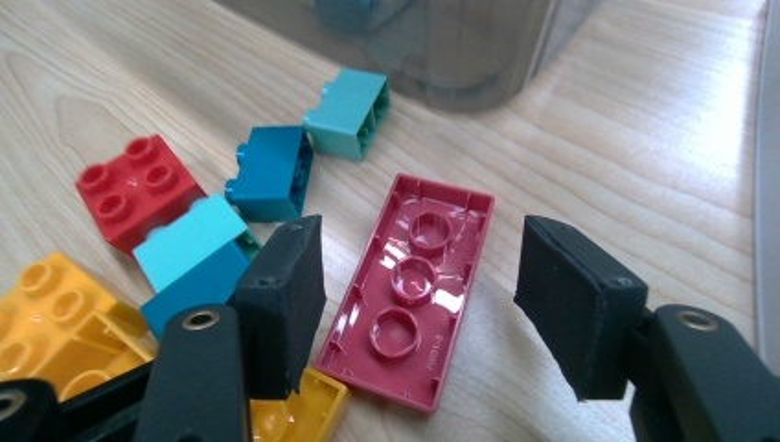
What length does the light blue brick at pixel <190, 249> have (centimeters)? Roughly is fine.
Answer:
3 cm
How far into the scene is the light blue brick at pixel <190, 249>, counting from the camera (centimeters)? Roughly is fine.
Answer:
12 cm
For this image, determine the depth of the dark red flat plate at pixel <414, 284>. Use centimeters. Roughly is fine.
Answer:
10 cm
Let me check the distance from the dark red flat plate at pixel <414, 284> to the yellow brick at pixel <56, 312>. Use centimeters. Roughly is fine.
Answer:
10 cm
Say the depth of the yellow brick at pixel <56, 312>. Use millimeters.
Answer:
109 mm
